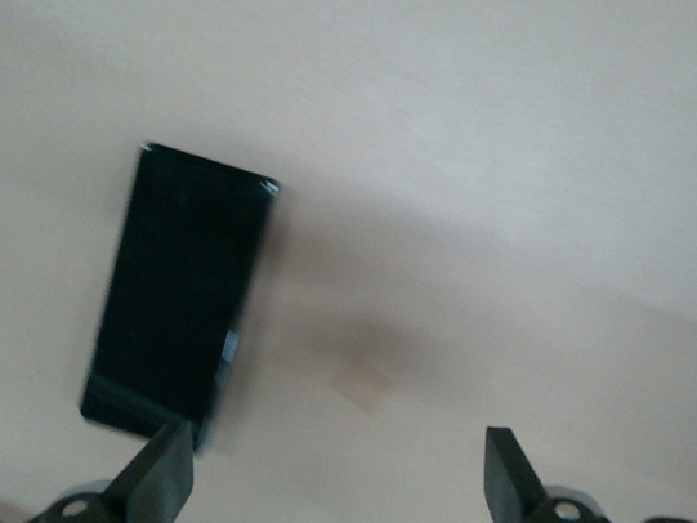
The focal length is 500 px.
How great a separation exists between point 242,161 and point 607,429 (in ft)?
0.818

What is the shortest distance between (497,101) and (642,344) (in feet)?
0.504

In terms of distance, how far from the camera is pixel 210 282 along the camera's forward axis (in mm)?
264

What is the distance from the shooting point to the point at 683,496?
27.6 centimetres

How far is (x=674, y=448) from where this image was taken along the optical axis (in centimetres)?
27.2

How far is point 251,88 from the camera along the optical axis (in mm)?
256

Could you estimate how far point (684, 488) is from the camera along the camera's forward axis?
0.903ft

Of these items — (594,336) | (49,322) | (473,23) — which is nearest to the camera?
(473,23)

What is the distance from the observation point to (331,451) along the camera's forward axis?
286 mm

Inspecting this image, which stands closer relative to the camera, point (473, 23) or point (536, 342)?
point (473, 23)

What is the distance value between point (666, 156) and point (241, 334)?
0.802ft

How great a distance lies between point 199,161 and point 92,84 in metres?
0.070

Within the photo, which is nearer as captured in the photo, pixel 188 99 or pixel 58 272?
pixel 188 99

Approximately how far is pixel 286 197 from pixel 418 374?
0.120 m

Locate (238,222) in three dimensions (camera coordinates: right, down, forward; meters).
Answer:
(-0.056, -0.020, 0.257)

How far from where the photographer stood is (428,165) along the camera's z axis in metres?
0.256

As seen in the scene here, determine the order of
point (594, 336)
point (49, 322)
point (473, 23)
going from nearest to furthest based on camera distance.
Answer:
1. point (473, 23)
2. point (594, 336)
3. point (49, 322)

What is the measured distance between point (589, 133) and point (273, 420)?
231mm

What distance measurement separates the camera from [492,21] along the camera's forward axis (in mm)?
243

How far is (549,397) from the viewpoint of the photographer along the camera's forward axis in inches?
10.72

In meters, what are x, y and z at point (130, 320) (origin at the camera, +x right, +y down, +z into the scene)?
(-0.116, 0.031, 0.271)

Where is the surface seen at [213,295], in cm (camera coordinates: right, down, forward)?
(-7.0, 1.8, 26.5)

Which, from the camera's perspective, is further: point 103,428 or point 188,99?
point 103,428
